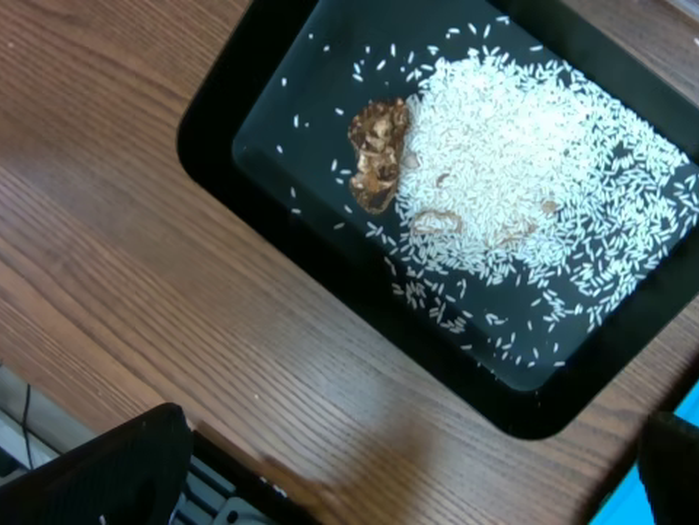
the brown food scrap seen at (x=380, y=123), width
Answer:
Maybe 2.6 cm.
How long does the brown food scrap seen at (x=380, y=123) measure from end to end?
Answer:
close to 5.9 cm
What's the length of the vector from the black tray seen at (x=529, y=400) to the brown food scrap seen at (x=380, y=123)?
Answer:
Roughly 18.4 cm.
